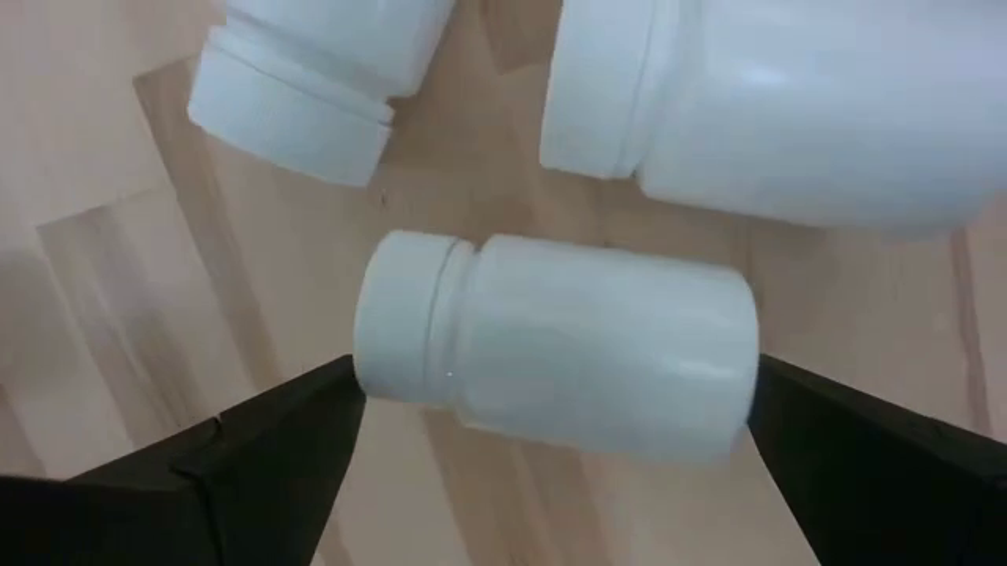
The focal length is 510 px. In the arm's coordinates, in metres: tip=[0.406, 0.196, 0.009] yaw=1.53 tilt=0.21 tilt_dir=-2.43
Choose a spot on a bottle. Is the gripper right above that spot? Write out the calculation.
Bottle: at (582, 346)
Spot straight below the gripper: (555, 372)
Error right in the picture ≈ 0.005 m
Error up in the picture ≈ 0.013 m
Picture right, in the arm's axes = (cos(yaw), sin(yaw)) = (cos(1.53), sin(1.53)) = (0.041, 0.999)
Picture up, in the arm's axes = (-sin(yaw), cos(yaw)) = (-0.999, 0.041)
Move = error right · picture right + error up · picture up = 0.005 · (0.041, 0.999) + 0.013 · (-0.999, 0.041) = (-0.013, 0.006) m
Goal = tip + move = (0.406, 0.196) + (-0.013, 0.006) = (0.393, 0.202) m
Length of the move = √((-0.013)² + 0.006²) = 0.014 m
Lined up (within 0.02 m)? 0.014 < 0.02, so yes
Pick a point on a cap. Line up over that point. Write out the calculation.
Cap: at (277, 109)
Spot straight below the gripper: (555, 372)
Error right in the picture ≈ -0.048 m
Error up in the picture ≈ 0.052 m
Picture right, in the arm's axes = (cos(yaw), sin(yaw)) = (cos(1.53), sin(1.53)) = (0.041, 0.999)
Picture up, in the arm's axes = (-sin(yaw), cos(yaw)) = (-0.999, 0.041)
Move = error right · picture right + error up · picture up = -0.048 · (0.041, 0.999) + 0.052 · (-0.999, 0.041) = (-0.054, -0.046) m
Goal = tip + move = (0.406, 0.196) + (-0.054, -0.046) = (0.352, 0.150) m
Length of the move = √((-0.054)² + (-0.046)²) = 0.071 m
Lined up to begin with (within 0.02 m)? 0.071 ≥ 0.02, so no
